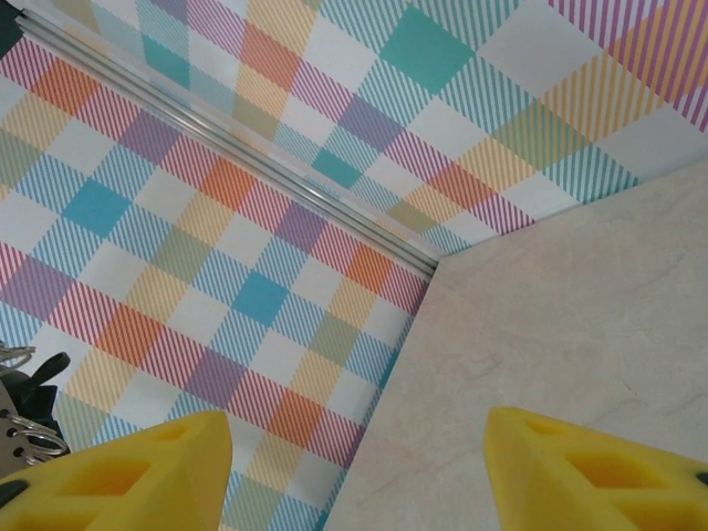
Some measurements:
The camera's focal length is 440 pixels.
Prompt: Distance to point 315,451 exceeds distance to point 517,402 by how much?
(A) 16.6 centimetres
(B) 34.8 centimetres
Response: B

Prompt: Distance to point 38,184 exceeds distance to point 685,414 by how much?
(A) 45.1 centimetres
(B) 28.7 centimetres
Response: A

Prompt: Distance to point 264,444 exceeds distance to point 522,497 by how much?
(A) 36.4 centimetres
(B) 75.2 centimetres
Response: B

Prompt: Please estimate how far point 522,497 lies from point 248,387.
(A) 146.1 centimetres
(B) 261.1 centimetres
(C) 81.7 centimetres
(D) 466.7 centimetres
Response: C

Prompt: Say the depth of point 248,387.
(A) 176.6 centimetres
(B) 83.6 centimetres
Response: B

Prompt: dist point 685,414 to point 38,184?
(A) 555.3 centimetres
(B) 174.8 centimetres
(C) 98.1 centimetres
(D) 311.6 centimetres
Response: C

